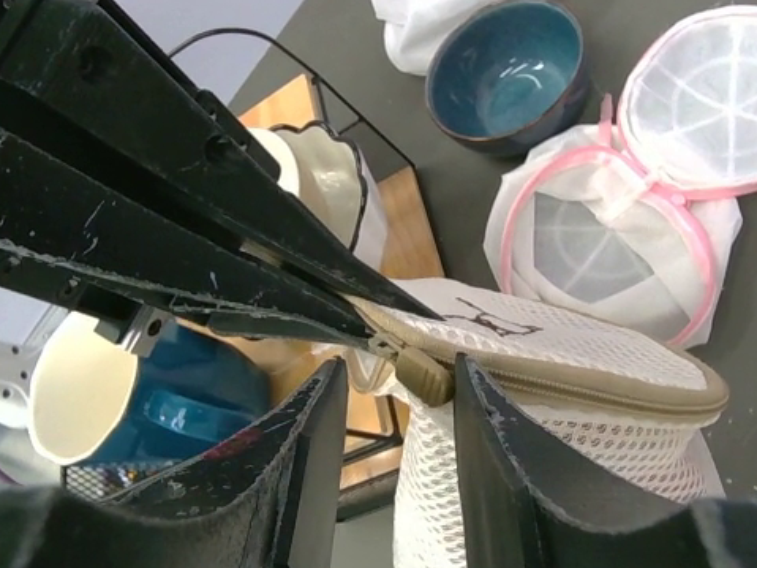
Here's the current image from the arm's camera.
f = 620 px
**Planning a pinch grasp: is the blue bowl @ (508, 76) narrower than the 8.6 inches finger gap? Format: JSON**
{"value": true}

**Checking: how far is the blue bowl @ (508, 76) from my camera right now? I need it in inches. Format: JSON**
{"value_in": 22}

